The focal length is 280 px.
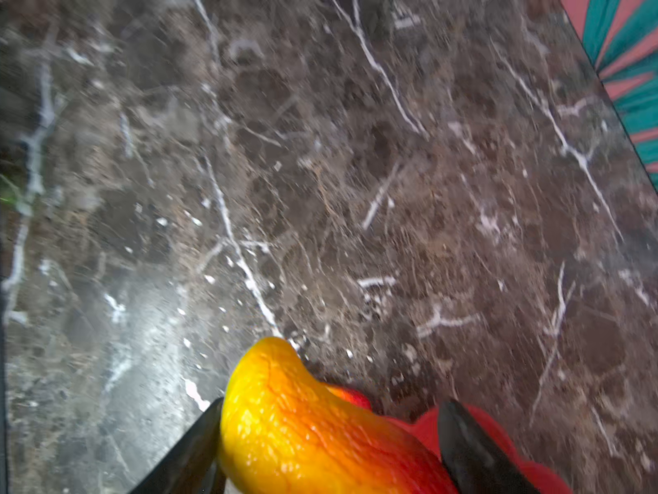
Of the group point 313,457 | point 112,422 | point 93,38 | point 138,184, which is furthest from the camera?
point 93,38

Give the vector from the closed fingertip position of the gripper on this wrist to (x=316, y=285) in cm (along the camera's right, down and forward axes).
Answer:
(-1.2, -1.7, 17.4)

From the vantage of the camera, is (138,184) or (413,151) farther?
(413,151)

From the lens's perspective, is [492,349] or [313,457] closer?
[313,457]

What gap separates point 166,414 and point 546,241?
41.3 cm

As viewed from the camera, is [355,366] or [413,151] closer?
[355,366]

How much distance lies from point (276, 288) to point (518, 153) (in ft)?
1.065

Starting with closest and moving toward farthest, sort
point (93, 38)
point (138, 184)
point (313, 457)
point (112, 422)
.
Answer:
point (313, 457), point (112, 422), point (138, 184), point (93, 38)

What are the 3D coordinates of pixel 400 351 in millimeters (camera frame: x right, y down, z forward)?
(68, 94, 261)

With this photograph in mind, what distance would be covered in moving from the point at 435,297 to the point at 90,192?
345mm

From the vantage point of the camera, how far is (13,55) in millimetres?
288

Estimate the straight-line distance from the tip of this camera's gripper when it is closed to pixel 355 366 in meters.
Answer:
0.169

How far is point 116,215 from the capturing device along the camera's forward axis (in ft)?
0.858

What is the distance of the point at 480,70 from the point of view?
364mm

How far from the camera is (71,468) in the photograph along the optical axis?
0.211 meters

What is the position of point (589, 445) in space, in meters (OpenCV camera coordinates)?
(0.254, 0.181, 0.260)

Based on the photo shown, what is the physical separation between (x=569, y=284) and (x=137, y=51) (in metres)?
0.528

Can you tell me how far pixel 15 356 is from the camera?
8.86 inches

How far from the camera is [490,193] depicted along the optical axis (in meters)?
0.318

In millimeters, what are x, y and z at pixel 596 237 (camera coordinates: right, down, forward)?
(317, -11, 322)

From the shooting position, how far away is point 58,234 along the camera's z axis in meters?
0.252

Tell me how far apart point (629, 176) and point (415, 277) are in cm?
32.6

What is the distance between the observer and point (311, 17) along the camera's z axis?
0.347 metres

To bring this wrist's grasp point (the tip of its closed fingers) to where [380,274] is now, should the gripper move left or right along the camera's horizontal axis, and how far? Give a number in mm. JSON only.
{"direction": "right", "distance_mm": 51}

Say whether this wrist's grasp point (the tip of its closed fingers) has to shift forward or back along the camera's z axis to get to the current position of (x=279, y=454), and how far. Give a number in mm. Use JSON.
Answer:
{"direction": "back", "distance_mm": 31}

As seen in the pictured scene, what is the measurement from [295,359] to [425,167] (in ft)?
0.942

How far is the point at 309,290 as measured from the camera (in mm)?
265
